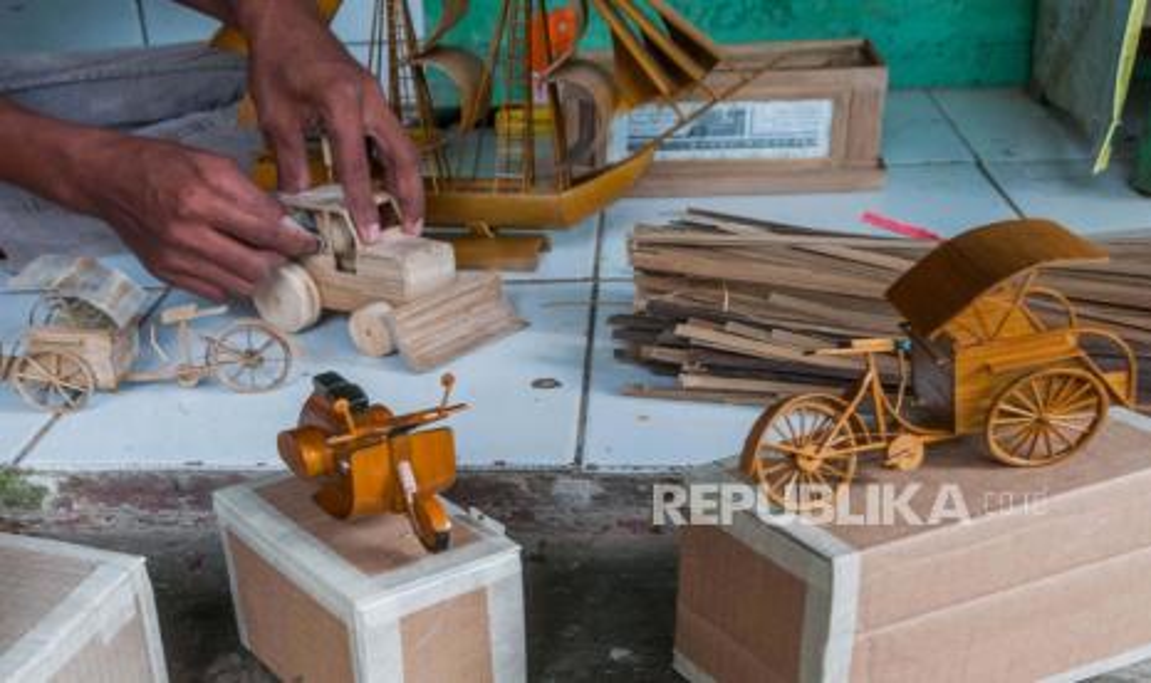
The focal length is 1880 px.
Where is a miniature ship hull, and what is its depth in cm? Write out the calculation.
Location: (535, 201)
Edge pixels: (426, 216), (647, 169)
Apparent size = sqrt((647 - 426)^2 + (216 - 169)^2) = 226 px
True size: about 16.0 cm
Distance from the camera = focal length * true size / apparent size = 1880 * 16.0 / 226 = 133.1 cm
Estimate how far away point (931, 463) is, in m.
0.984
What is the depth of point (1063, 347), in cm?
97.4
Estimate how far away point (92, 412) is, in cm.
119.7
